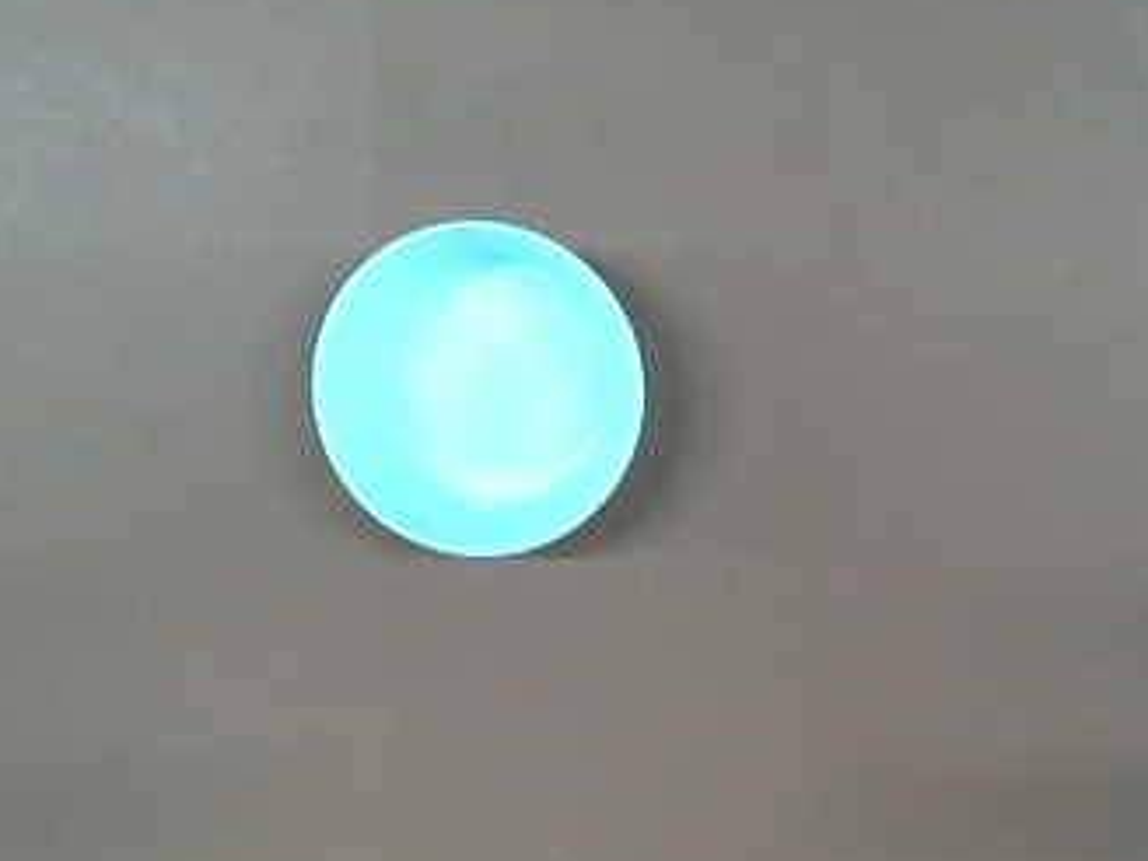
Input: Looking at the picture, what's the actual width of the blue bowl seen at <481, 386>?
Output: about 12.1 cm
Input: How far does the blue bowl seen at <481, 386> lie from the point of view of this shot?
Output: about 52.5 cm
